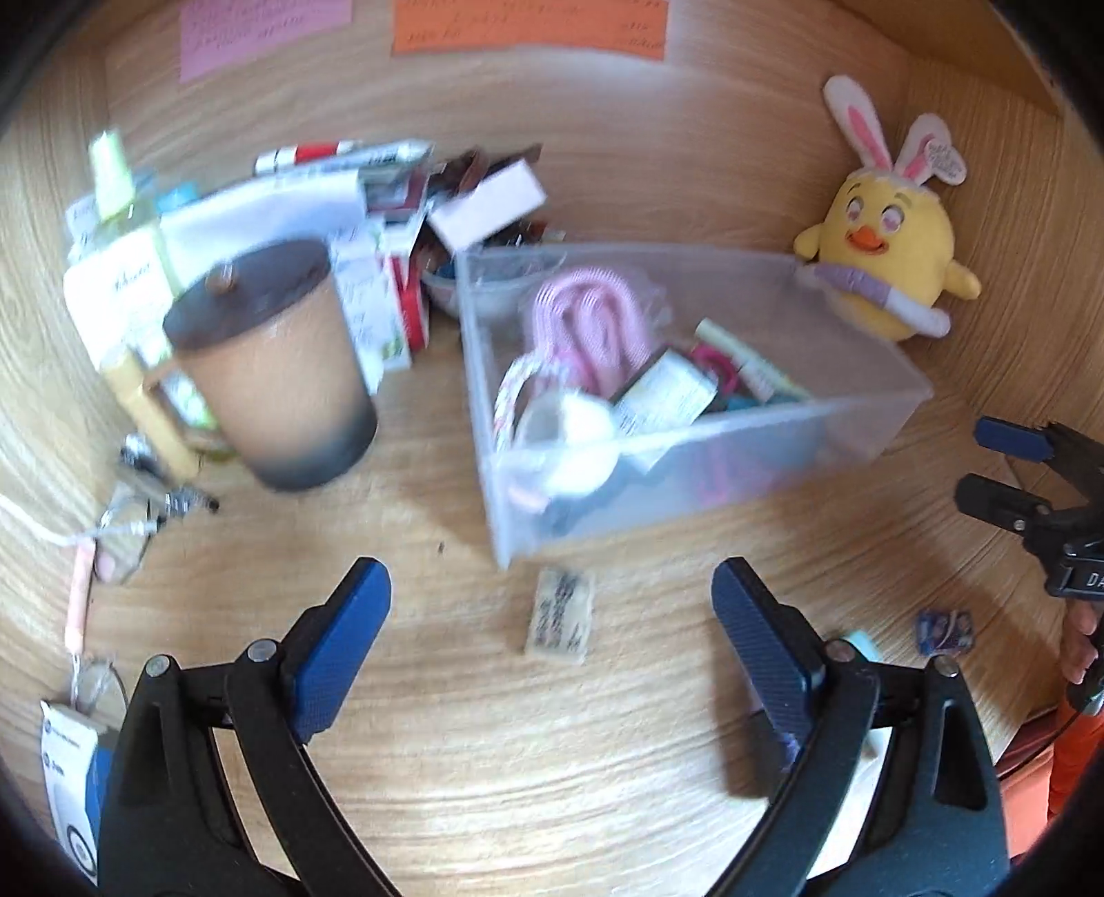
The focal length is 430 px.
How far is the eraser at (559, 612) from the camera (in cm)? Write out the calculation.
True size ≈ 2.5 cm
Endpoints: (532, 607), (592, 618)
Size in the image = √((592 - 532)² + (618 - 607)²) = 61 px
Distance = focal length · true size / size in the image = 430 · 2.5 / 61 = 17.6 cm
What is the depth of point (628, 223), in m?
0.340
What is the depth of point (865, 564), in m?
0.185
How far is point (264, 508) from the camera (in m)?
0.198
